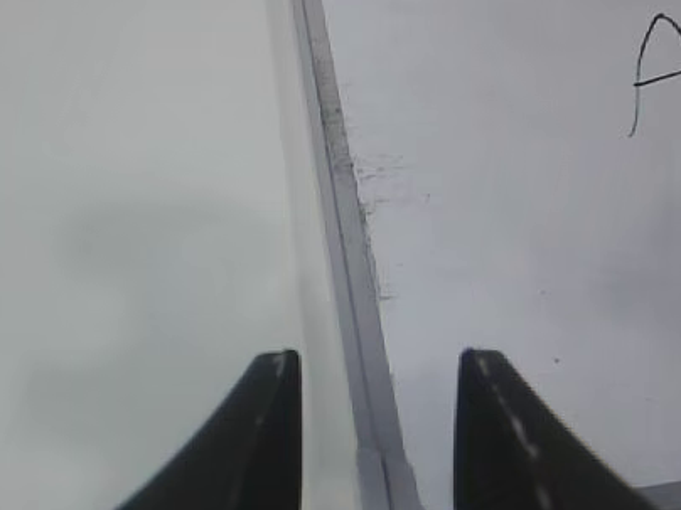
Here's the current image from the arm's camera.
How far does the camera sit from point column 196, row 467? Maybe 88 mm.
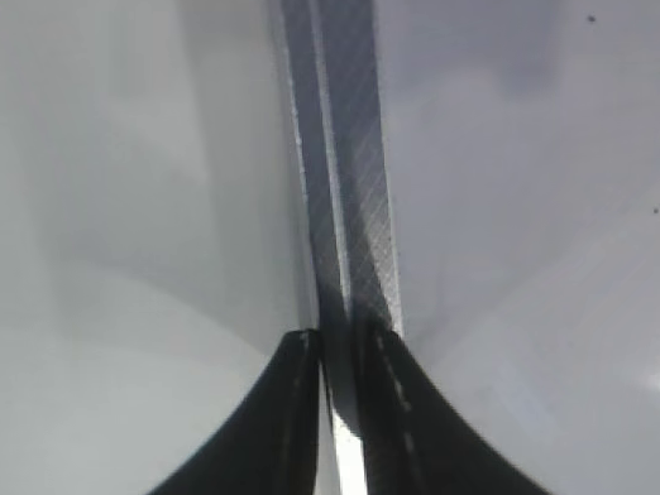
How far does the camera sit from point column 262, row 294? Maybe 118 mm.
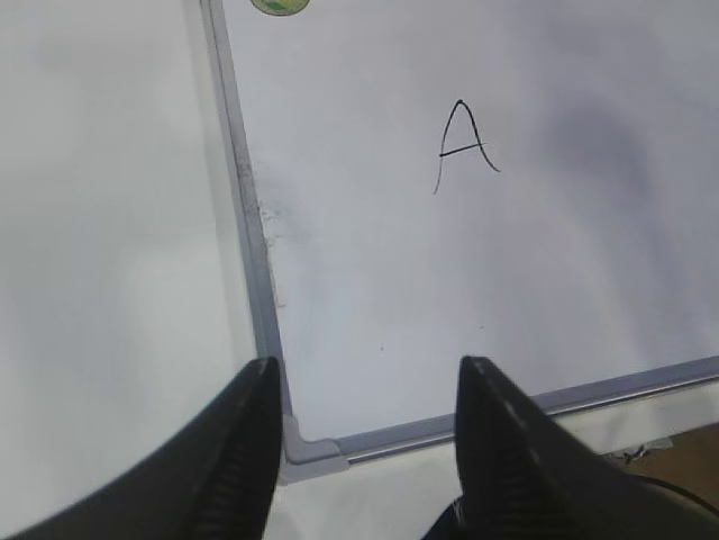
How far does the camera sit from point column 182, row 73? Maybe 438 mm.
